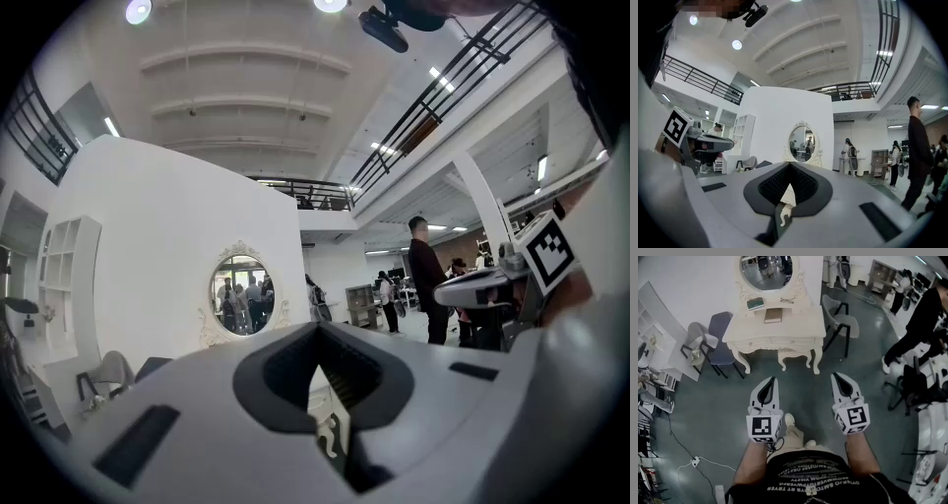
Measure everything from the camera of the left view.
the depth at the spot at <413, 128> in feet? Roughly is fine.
6 ft or so.
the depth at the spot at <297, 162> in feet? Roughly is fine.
16 ft or so.
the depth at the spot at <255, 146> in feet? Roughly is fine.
13 ft or so.
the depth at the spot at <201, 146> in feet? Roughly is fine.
11 ft or so.
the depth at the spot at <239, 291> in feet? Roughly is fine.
3 ft or so.
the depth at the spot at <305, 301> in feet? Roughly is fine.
4 ft or so.
